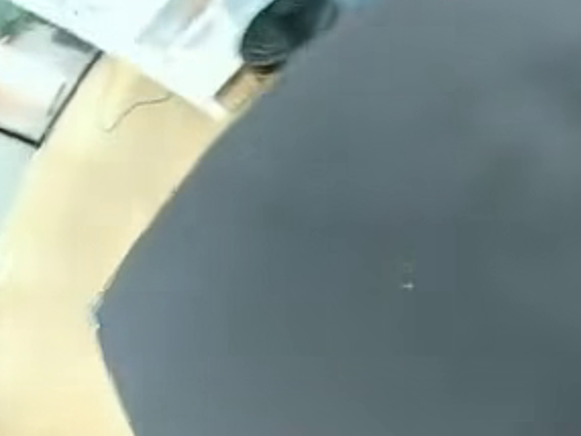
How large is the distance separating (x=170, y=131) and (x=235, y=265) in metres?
1.64

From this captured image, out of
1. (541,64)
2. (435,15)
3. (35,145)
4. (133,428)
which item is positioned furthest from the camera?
(35,145)

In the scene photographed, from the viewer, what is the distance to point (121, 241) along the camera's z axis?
184.8 centimetres

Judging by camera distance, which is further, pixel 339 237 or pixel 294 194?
pixel 294 194

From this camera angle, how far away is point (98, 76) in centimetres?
268.4

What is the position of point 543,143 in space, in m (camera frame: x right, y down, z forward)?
(0.179, -0.065, 0.274)

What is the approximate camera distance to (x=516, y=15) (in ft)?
1.06

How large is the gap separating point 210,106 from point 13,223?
2.24 metres

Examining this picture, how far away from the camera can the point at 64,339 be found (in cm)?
193.4

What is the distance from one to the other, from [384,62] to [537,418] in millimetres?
323

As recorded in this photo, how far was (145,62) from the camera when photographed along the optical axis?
4.528ft

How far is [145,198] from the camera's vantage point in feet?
6.01

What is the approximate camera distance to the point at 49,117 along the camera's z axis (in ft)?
9.49

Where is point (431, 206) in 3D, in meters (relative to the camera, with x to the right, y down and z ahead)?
(0.102, -0.011, 0.305)

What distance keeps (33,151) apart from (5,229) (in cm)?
65.2

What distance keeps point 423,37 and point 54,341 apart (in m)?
2.28

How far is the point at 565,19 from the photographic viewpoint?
296 mm

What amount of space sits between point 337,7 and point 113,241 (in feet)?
4.59

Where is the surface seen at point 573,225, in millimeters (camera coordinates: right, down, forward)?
(187, -6, 244)

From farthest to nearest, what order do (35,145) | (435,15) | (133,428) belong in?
1. (35,145)
2. (133,428)
3. (435,15)

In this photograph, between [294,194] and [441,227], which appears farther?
[294,194]

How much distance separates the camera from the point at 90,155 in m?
2.31

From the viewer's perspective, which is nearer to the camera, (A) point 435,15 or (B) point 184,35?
(A) point 435,15
